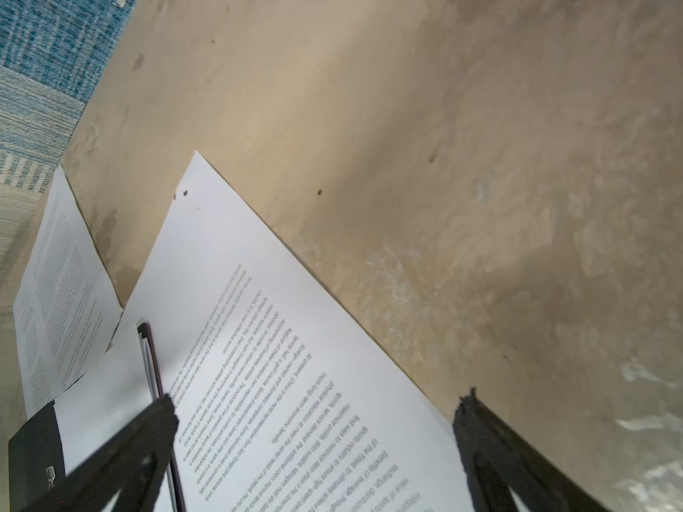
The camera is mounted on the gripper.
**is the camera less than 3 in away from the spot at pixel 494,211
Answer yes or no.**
No.

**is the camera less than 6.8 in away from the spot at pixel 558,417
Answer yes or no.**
Yes.

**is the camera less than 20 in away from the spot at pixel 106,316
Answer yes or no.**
Yes.

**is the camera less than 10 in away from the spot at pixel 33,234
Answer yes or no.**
No.

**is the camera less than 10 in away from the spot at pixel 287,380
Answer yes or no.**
Yes.

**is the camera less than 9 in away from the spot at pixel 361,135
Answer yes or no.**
Yes.

